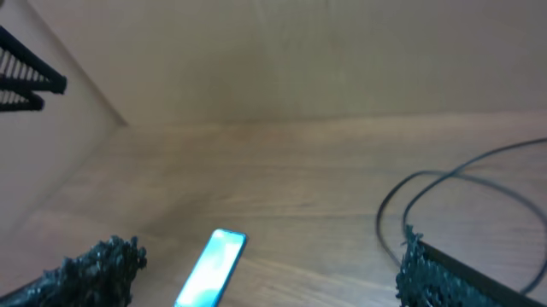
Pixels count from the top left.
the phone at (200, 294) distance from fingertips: 43.1 centimeters
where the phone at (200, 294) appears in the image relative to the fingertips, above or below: below
